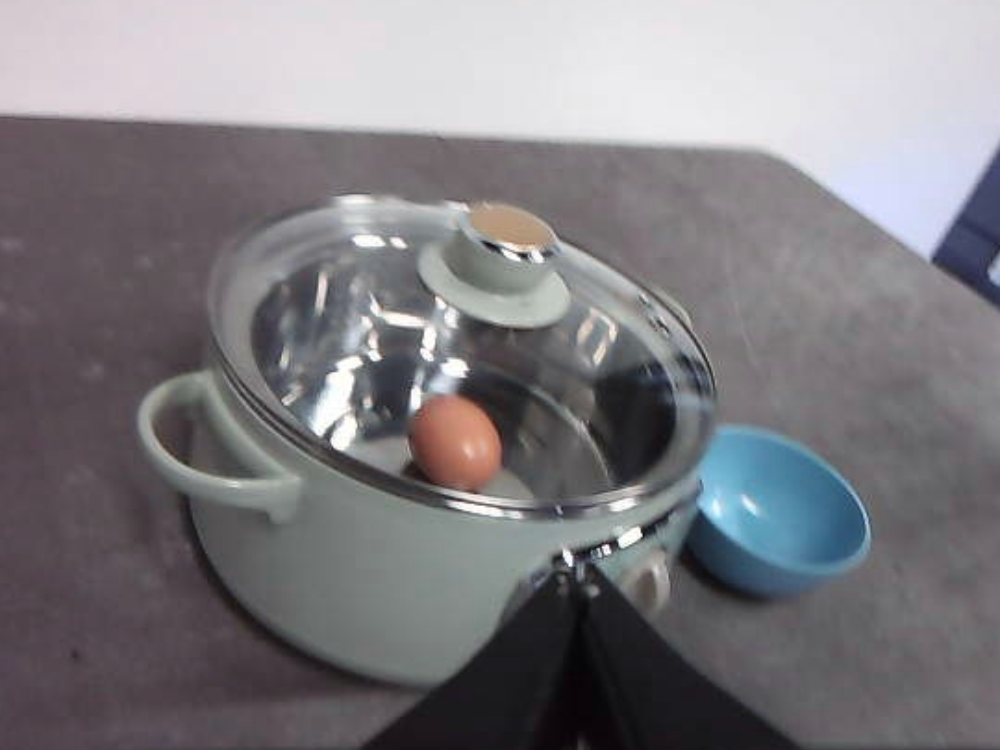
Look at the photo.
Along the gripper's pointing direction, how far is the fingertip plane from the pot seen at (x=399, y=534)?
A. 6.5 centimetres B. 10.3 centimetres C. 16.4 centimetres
C. 16.4 centimetres
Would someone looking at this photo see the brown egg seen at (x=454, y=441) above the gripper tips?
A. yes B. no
A. yes
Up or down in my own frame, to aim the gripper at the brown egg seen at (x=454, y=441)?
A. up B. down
B. down
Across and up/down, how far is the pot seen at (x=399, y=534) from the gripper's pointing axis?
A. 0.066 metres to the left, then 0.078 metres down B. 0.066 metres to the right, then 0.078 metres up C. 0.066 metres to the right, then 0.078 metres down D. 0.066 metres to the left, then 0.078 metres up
A. 0.066 metres to the left, then 0.078 metres down
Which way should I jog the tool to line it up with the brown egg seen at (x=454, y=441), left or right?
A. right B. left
B. left
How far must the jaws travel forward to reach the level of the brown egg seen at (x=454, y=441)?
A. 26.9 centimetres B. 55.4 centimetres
A. 26.9 centimetres
